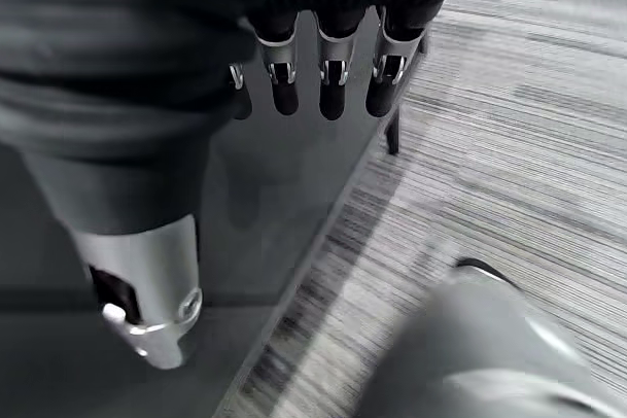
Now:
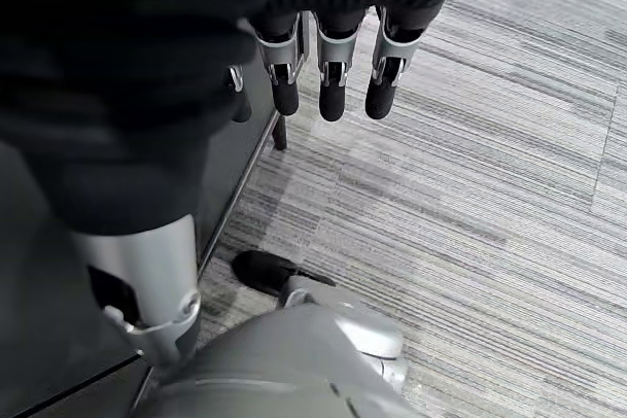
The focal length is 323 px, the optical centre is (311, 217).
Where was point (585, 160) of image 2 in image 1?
out of view
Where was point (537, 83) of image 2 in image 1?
out of view
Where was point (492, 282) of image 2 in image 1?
out of view
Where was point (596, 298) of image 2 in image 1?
out of view
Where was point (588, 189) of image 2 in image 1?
out of view
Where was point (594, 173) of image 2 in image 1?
out of view
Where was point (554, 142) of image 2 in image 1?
out of view
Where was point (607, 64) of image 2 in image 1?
out of view
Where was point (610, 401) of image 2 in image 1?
out of view
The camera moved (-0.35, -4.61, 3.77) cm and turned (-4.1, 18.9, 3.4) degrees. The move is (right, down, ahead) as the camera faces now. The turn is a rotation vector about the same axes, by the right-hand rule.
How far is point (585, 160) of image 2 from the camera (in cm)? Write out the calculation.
In image 1: out of view, so can't triangulate
Estimated depth: about 61.0 cm
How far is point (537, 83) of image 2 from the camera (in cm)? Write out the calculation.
In image 1: out of view, so can't triangulate
Estimated depth: about 65.0 cm
